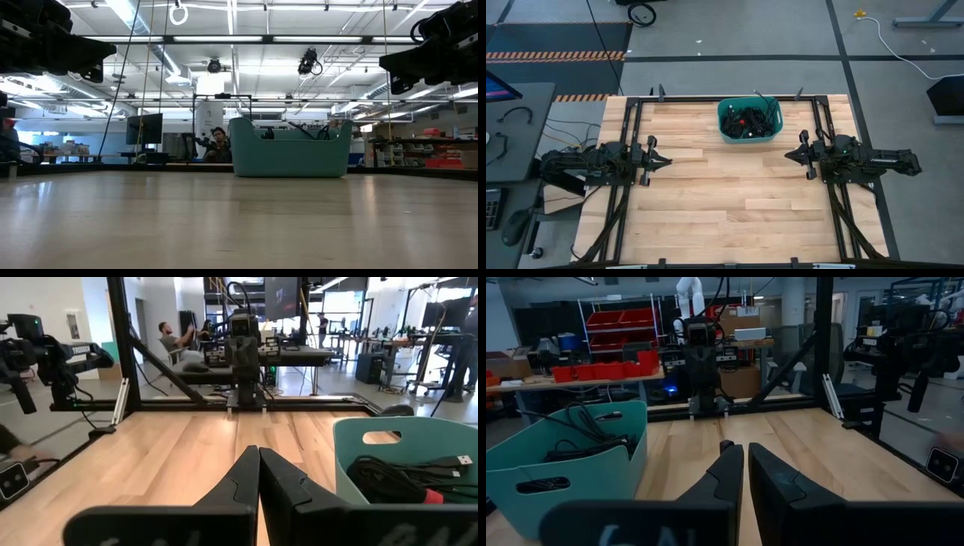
Measured in 3D, the distance from the bin at (388, 449) to the spot at pixel (159, 302) is 225 inches.
Measured in 3D, the distance from the spot at pixel (431, 322) to the spot at pixel (374, 378) is 45 inches.
Measured in 3D, the distance from the spot at pixel (273, 501) to the spot at pixel (309, 462) is 17 inches.
